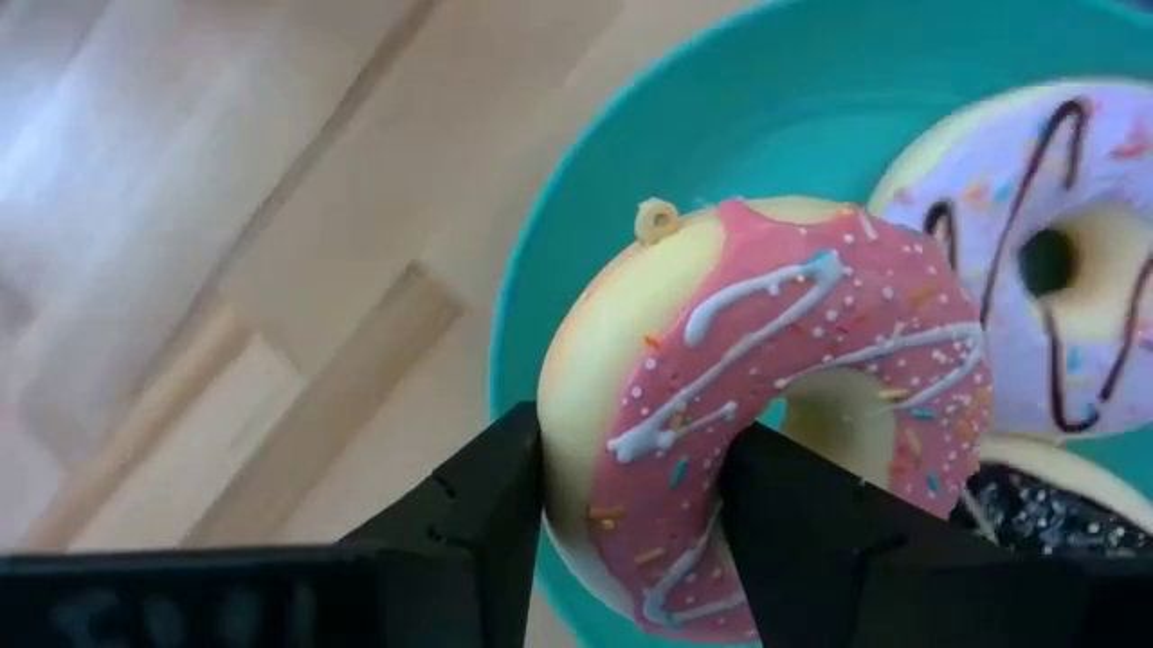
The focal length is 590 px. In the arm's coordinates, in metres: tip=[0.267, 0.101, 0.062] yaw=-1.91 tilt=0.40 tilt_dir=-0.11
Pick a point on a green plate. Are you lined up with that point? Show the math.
Green plate: pixel (595, 234)
Where the gripper would land: (635, 433)
Offset right in the image ≈ -0.011 m
Offset up in the image ≈ 0.047 m
Image right, in the arm's axes = (cos(yaw), sin(yaw)) = (cos(-1.91), sin(-1.91)) = (-0.333, -0.943)
Image up, in the arm's axes = (-sin(yaw), cos(yaw)) = (0.943, -0.333)
Move = offset right × image right + offset up × image up = -0.011 × (-0.333, -0.943) + 0.047 × (0.943, -0.333) = (0.048, -0.005) m
Goal = tip + move = (0.267, 0.101) + (0.048, -0.005) = (0.315, 0.096) m
Distance to move = √(0.048² + (-0.005)²) = 0.048 m
Lined up (within 0.02 m)? 0.048 ≥ 0.02, so no
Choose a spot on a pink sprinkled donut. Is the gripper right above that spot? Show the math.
Pink sprinkled donut: pixel (775, 377)
Where the gripper would land: (635, 433)
Offset right in the image ≈ 0.022 m
Offset up in the image ≈ 0.011 m
Image right, in the arm's axes = (cos(yaw), sin(yaw)) = (cos(-1.91), sin(-1.91)) = (-0.333, -0.943)
Image up, in the arm's axes = (-sin(yaw), cos(yaw)) = (0.943, -0.333)
Move = offset right × image right + offset up × image up = 0.022 × (-0.333, -0.943) + 0.011 × (0.943, -0.333) = (0.003, -0.024) m
Goal = tip + move = (0.267, 0.101) + (0.003, -0.024) = (0.270, 0.077) m
Distance to move = √(0.003² + (-0.024)²) = 0.024 m
Lined up (within 0.02 m)? 0.024 ≥ 0.02, so no
